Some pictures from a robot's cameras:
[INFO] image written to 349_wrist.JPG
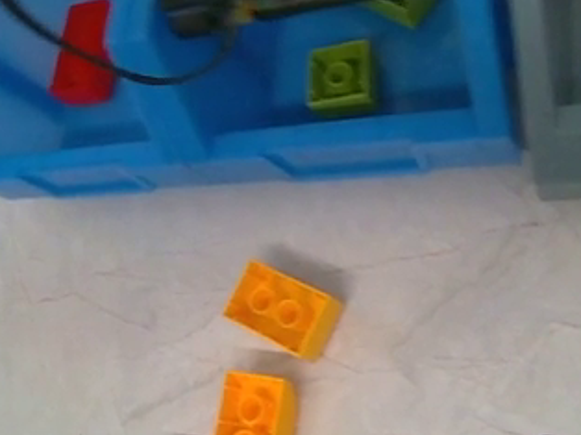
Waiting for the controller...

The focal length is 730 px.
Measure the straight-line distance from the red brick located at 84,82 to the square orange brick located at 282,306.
Looks like 204 millimeters.
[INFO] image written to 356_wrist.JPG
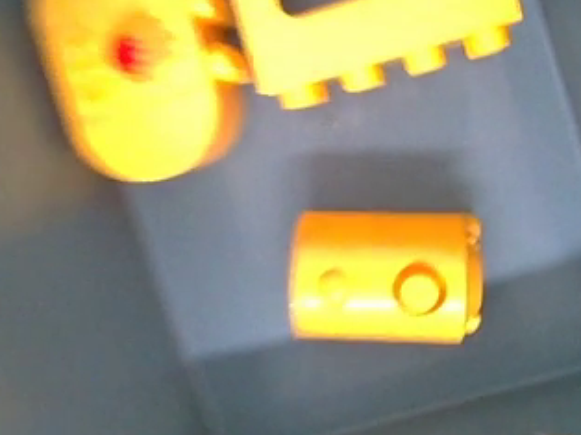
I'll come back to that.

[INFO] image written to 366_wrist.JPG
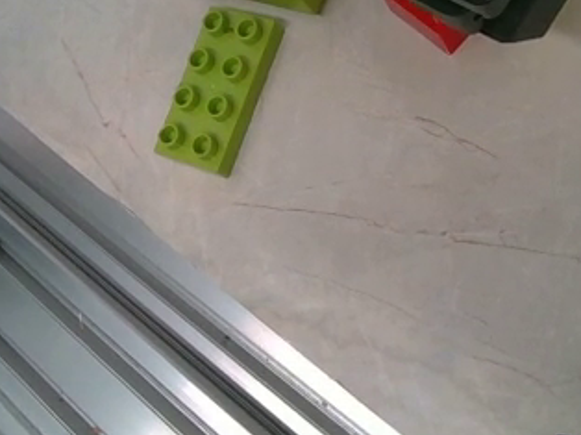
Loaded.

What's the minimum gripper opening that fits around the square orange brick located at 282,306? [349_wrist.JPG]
About 31 millimeters, judging by the image.
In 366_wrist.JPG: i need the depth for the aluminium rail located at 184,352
Looks like 279 millimeters.
